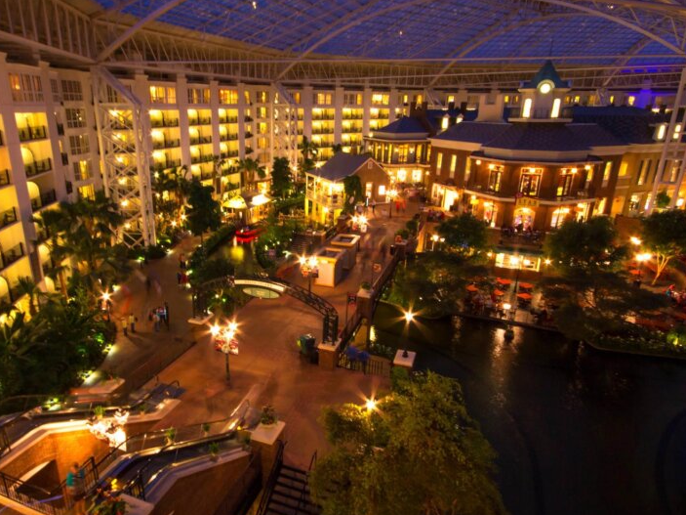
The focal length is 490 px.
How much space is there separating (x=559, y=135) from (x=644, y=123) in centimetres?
1429

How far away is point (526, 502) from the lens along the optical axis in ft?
69.2

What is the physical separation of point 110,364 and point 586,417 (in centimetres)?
2564

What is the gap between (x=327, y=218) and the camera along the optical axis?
180ft

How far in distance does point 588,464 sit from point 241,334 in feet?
57.2

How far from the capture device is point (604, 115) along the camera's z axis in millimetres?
57223

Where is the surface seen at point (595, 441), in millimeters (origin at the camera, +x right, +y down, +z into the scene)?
(12002, 8864, 25178)

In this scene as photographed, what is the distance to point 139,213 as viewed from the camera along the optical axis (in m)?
45.5

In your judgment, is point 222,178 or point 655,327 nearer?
point 655,327

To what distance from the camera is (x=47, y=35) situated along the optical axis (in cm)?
2990

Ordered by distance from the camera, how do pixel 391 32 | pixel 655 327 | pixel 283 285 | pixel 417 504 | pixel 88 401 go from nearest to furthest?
pixel 417 504 < pixel 88 401 < pixel 283 285 < pixel 655 327 < pixel 391 32

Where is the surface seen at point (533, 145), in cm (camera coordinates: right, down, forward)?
(1756, -1052, 4886)

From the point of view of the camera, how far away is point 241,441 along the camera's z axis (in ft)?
53.5

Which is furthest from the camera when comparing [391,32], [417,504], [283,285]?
[391,32]

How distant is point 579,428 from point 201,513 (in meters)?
19.6

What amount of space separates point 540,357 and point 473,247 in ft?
31.3

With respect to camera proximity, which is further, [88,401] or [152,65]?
[152,65]

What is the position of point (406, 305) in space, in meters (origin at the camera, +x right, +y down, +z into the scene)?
(4.42, 3.48, 36.35)

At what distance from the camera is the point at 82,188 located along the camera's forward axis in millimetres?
41367

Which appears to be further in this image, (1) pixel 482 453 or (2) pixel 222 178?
(2) pixel 222 178

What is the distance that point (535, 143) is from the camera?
49.0 meters

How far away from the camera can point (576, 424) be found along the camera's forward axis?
1035 inches

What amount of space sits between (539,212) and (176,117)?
133 ft
